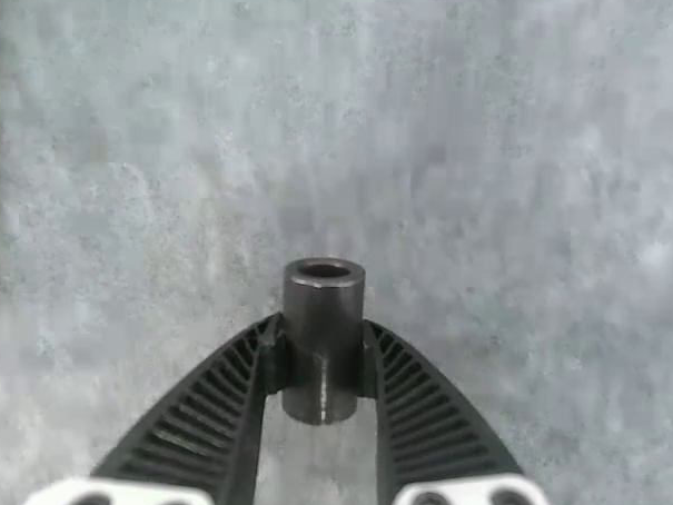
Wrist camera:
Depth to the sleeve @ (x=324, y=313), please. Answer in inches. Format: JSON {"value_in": 4.5}
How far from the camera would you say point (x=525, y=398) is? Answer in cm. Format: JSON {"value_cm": 13.9}
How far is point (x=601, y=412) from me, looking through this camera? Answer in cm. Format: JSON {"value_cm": 13.8}
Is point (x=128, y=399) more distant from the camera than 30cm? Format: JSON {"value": false}
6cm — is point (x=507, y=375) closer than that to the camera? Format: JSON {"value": false}
